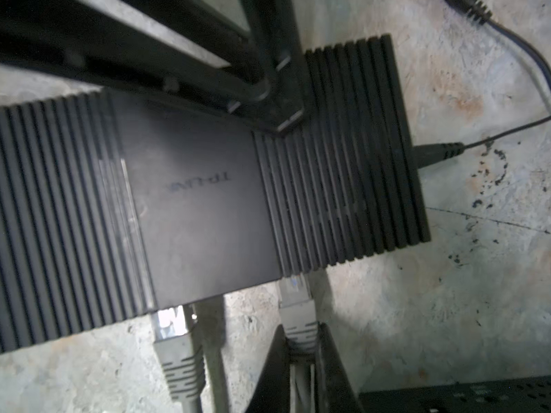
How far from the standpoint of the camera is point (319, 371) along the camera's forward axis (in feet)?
0.230

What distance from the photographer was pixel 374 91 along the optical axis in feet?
0.238

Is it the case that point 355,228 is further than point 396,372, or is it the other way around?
point 396,372

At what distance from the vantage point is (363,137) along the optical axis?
0.242 ft

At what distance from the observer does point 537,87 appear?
95mm

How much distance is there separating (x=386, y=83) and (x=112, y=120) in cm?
9.0

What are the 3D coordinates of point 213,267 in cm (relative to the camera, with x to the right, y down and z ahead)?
(-1.9, 1.8, 7.8)

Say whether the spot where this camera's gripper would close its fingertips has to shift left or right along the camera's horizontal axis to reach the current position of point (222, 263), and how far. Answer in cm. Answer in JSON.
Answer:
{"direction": "left", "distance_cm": 2.7}

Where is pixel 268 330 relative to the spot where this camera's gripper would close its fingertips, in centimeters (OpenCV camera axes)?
(-1.3, 0.1, 0.6)

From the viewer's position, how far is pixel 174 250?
80 millimetres

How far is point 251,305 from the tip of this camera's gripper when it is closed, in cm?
2.3

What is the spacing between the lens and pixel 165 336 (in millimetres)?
85

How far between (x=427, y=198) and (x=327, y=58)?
0.231ft

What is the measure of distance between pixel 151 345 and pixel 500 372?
156mm

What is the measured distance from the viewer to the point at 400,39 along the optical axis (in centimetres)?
9.7

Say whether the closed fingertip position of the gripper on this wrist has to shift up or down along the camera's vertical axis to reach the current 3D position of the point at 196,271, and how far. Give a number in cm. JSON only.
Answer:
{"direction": "up", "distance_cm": 2.9}

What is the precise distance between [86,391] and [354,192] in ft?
0.420

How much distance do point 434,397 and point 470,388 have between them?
1.9 cm

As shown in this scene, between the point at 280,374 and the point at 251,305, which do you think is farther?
the point at 251,305

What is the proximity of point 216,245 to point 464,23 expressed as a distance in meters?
0.140

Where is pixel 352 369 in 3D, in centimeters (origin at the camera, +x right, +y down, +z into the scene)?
(3.4, 6.7, 10.0)

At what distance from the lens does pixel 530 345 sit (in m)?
0.097

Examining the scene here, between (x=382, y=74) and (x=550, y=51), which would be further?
(x=550, y=51)

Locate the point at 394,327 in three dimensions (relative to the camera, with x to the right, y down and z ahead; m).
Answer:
(0.053, 0.050, 0.099)

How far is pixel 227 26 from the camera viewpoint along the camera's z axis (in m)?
0.077
